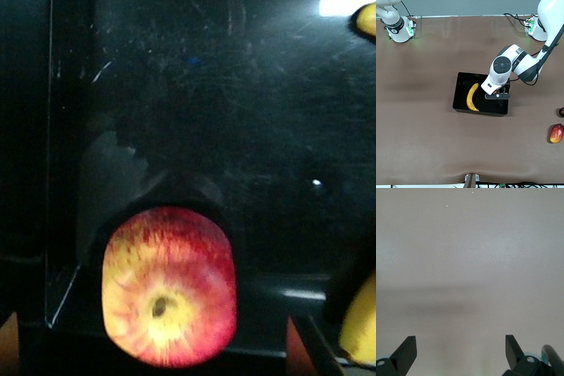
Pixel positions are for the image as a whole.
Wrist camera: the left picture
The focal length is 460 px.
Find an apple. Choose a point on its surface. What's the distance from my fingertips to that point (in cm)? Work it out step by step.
Where the fingertips would meet: at (152, 339), depth ≈ 16.4 cm
Apple: at (169, 287), depth ≈ 20.1 cm
Ahead = object depth − fingertip depth = 20.1 − 16.4 = 3.7 cm
Right of the fingertips ≈ 0.5 cm
Down from the fingertips ≈ -0.9 cm
Distance = √(ahead² + right² + down²) = √(3.7² + 0.5² + (-0.9)²) = 3.8 cm
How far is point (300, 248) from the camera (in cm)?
26.1
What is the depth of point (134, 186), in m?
0.26
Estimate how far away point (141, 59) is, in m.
0.24
